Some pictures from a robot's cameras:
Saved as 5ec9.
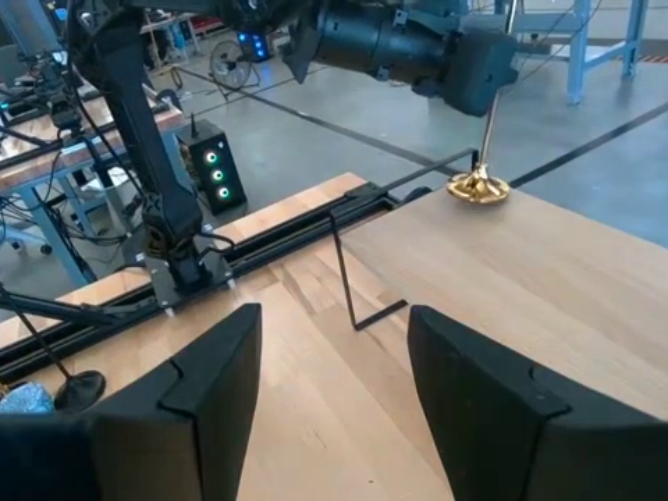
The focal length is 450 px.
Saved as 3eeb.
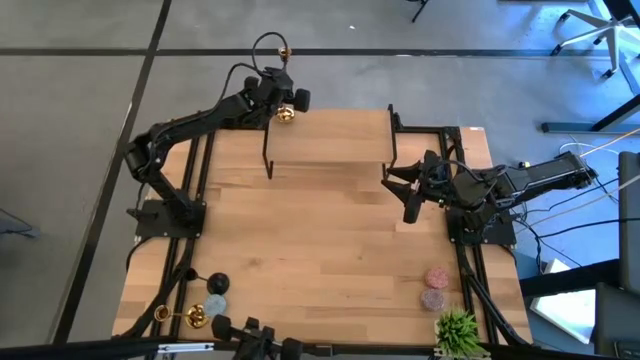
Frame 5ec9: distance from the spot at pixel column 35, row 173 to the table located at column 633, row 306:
1.86 m.
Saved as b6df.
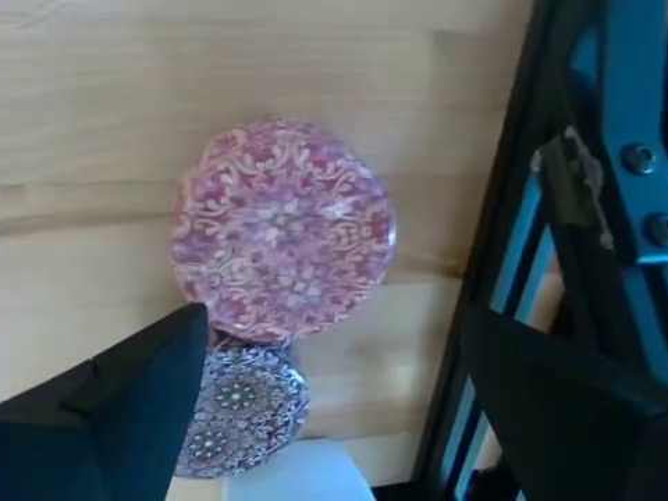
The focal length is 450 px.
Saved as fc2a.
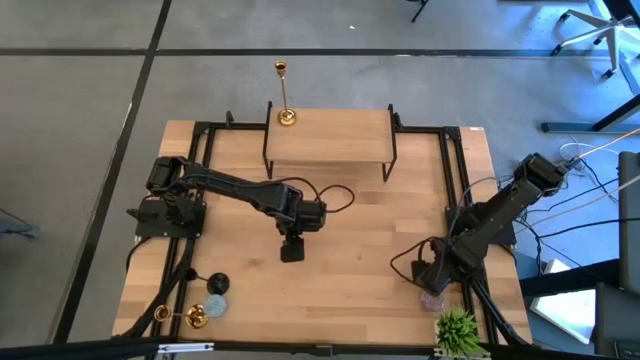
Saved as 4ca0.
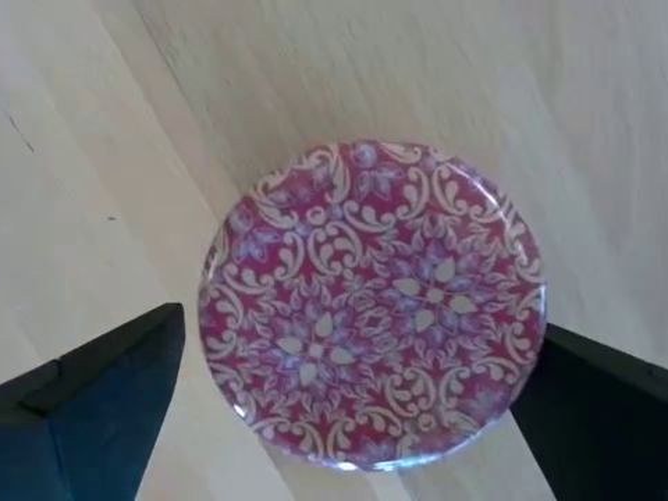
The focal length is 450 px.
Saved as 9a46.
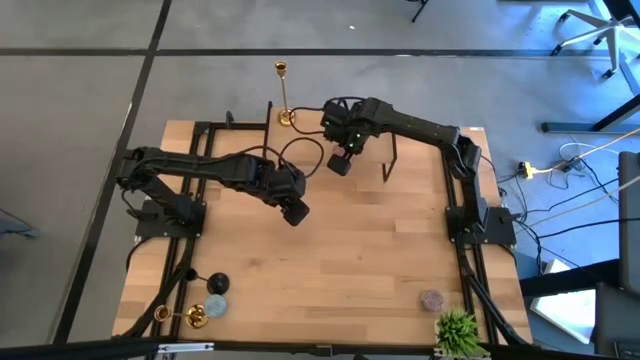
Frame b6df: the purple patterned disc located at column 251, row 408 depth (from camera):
0.15 m.
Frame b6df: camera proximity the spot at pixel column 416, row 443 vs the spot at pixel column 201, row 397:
The spot at pixel column 201, row 397.
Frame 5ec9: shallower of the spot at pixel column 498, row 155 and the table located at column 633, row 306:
The table located at column 633, row 306.
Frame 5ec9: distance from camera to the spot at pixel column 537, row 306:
0.37 m.
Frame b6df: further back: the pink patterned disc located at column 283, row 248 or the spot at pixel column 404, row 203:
The spot at pixel column 404, row 203.
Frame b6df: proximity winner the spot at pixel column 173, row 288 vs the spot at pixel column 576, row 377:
The spot at pixel column 576, row 377.
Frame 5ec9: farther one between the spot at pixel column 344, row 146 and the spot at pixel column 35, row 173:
The spot at pixel column 344, row 146.
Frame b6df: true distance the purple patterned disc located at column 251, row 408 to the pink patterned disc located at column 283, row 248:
0.06 m.
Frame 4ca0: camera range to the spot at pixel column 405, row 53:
0.25 m.
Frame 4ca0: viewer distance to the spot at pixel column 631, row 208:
0.27 m.
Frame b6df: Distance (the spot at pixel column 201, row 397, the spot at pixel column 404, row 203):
0.10 m.
